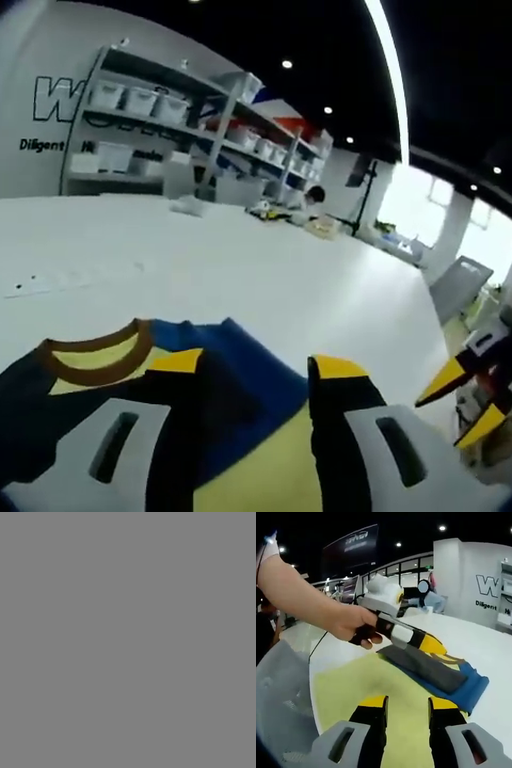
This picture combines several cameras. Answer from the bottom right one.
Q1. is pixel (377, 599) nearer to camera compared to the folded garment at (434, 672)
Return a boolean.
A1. true

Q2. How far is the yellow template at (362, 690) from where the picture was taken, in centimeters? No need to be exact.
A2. 25cm

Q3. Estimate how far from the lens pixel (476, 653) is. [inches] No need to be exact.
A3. 14in

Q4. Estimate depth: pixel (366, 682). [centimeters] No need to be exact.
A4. 28cm

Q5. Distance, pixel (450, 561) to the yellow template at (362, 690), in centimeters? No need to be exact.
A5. 291cm

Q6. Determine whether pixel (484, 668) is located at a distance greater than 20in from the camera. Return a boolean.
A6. false

